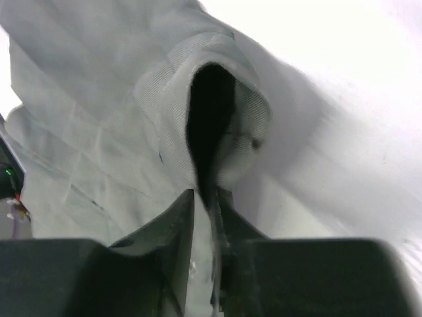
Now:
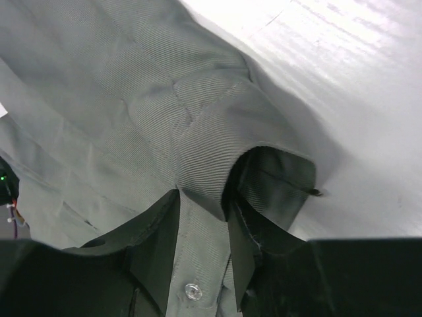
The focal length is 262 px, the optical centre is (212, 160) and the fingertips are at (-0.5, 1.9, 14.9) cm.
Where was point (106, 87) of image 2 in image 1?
[118, 73]
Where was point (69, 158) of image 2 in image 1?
[79, 142]
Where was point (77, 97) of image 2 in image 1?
[90, 81]
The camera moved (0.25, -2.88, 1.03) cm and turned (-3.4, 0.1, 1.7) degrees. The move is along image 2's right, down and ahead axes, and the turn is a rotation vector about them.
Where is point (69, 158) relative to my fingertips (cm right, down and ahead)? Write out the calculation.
Same point in image 1: (79, 142)
Lens distortion: small
Corrected for the turn = (79, 142) rotated by (3.4, -0.1, -1.7) degrees = (77, 130)
Parallax in y = 130 - 158 = -28 px
Pixels from centre = 130 - 160 = -30 px
Depth = (focal length × move down - pixels from centre × move ahead) / parallax = (262 × (-2.88) - (-30) × 1.03) / (-28) = (-754.56 - (-30.9)) / (-28) = -723.66 / (-28) = 25.8 cm
Right of the camera ≈ -14.2 cm
Down from the camera ≈ -0.2 cm
Offset = (right, down, depth) - fingertips = (-14.2, -0.2, 25.8) - (-0.5, 1.9, 14.9) = (-13.7, -2.1, 10.9) cm
Would the fingertips close on that exact spot? no
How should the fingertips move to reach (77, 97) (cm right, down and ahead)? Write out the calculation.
Same point in image 1: (90, 81)
Lens distortion: small
Corrected for the turn = (90, 81) rotated by (3.4, -0.1, -1.7) degrees = (84, 67)
Parallax in y = 67 - 97 = -30 px
Pixels from centre = 67 - 160 = -93 px
Depth = (focal length × move down - pixels from centre × move ahead) / parallax = (262 × (-2.88) - (-93) × 1.03) / (-30) = (-754.56 - (-95.79)) / (-30) = -658.77 / (-30) = 22.0 cm
Right of the camera ≈ -11.5 cm
Down from the camera ≈ -5.4 cm
Offset = (right, down, depth) - fingertips = (-11.5, -5.4, 22.0) - (-0.5, 1.9, 14.9) = (-11.0, -7.3, 7.1) cm
Would the fingertips close on that exact spot? no
